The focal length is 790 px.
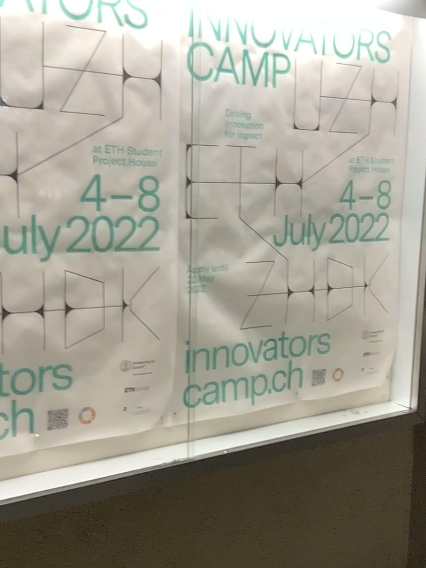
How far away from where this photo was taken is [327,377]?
2.60m

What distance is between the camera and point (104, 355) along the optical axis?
7.02 feet

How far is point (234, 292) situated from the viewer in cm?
235

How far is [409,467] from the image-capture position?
2.93 m

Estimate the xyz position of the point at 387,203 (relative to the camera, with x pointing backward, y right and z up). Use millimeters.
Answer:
(-2643, 583, 271)

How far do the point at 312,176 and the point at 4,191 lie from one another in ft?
3.19

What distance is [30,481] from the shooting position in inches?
79.0

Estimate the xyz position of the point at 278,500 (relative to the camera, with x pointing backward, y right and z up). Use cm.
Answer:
(-260, 22, -72)

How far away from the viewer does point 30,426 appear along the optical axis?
2052 millimetres

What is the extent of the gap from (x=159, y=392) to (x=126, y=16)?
1014mm

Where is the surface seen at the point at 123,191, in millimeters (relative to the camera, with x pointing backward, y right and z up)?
(-2106, -237, 243)

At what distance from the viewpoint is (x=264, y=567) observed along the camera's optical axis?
8.54ft

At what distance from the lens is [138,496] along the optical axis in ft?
7.54

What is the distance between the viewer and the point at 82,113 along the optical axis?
202cm

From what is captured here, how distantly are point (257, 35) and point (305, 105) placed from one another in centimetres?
26
